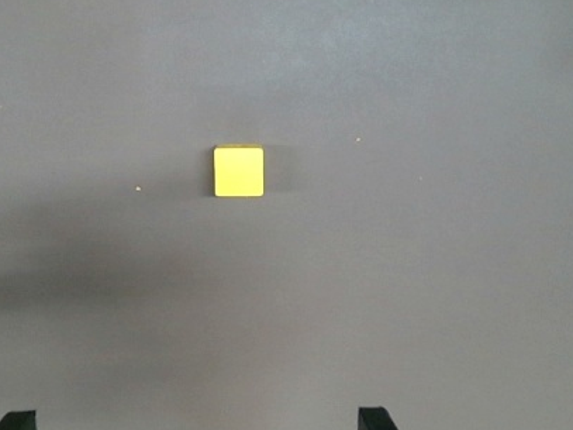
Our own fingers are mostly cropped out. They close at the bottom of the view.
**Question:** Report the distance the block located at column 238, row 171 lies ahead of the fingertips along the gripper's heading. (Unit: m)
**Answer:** About 0.403 m.

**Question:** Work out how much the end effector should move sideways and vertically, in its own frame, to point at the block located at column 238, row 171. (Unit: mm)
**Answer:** Right by 19 mm; up by 64 mm.

